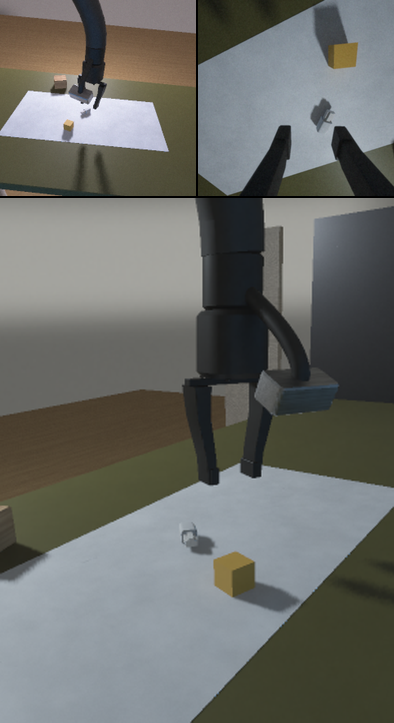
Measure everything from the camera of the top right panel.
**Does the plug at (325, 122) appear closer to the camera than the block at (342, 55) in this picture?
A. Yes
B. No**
B

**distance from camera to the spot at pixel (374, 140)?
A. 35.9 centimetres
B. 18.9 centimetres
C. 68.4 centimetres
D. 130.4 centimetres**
B

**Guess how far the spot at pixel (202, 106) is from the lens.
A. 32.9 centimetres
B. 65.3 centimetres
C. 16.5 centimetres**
C

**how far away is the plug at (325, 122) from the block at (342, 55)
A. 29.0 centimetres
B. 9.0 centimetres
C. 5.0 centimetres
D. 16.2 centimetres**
B

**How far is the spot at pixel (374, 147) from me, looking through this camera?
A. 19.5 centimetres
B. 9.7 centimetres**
A

